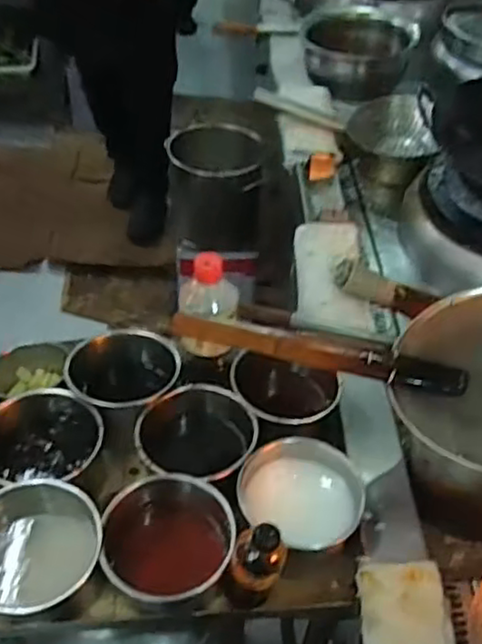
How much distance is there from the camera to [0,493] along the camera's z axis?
0.739m

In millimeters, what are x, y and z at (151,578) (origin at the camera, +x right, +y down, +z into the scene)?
(-121, 341, 844)

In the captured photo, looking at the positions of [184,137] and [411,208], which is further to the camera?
[184,137]

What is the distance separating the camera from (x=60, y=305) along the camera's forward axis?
222.9 cm

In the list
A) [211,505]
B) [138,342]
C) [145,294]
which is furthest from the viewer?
[145,294]

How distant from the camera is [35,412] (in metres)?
0.858

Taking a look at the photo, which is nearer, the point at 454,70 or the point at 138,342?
the point at 138,342

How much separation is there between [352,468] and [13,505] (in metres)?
0.407

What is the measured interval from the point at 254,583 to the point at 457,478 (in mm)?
281

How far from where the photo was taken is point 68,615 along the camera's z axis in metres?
0.760

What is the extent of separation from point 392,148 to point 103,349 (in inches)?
34.49

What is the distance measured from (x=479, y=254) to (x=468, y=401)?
0.467 metres

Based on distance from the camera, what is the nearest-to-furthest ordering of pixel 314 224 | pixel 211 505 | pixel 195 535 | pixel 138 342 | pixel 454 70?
pixel 211 505 → pixel 195 535 → pixel 138 342 → pixel 314 224 → pixel 454 70

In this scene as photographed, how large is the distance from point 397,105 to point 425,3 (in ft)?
2.521

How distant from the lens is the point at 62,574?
74.6cm

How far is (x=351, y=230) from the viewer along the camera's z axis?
1217 mm

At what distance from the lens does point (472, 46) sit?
183.7cm

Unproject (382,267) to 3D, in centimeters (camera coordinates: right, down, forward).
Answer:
(27.9, -10.4, 130.8)

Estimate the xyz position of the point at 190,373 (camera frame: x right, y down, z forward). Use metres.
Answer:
(-0.072, 0.075, 0.928)

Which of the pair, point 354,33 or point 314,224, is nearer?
point 314,224

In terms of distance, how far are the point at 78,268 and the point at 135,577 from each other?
1710 millimetres

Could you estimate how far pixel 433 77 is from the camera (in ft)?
5.943

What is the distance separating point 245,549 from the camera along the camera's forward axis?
690 millimetres
